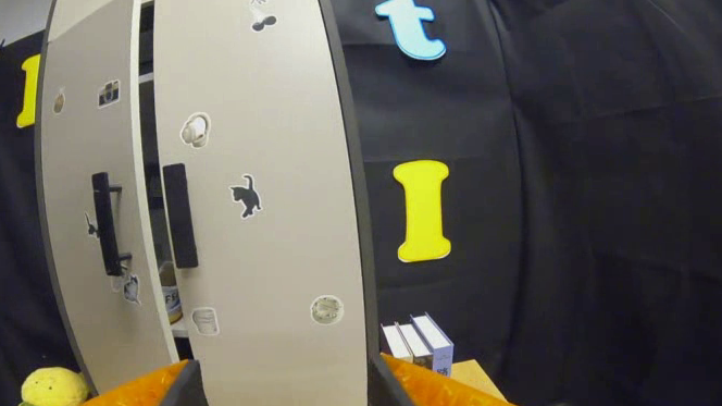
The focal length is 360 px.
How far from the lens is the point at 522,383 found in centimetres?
89.9

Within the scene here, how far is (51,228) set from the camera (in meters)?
0.38

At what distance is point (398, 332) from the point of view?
23.63 inches

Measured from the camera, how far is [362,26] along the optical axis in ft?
2.96

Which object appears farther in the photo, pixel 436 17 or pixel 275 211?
pixel 436 17

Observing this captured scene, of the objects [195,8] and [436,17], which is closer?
[195,8]

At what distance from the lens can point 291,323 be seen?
0.42 metres

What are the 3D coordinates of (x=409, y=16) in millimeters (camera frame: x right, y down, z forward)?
(186, -642, 927)

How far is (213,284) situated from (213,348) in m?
0.11

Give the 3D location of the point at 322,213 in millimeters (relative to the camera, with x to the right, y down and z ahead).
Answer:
(-46, 15, 417)

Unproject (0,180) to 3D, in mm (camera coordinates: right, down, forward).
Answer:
(-1082, -90, 621)

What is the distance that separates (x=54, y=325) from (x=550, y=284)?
1.45m

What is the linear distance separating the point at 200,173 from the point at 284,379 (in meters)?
0.34

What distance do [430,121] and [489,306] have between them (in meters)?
0.64

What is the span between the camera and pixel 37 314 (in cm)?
63.8

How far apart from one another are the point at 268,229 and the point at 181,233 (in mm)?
112

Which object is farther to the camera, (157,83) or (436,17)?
(436,17)

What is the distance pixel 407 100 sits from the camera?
917 mm

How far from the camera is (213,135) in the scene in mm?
397

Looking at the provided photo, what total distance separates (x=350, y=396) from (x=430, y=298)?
1.807ft

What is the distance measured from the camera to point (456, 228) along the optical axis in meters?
0.95
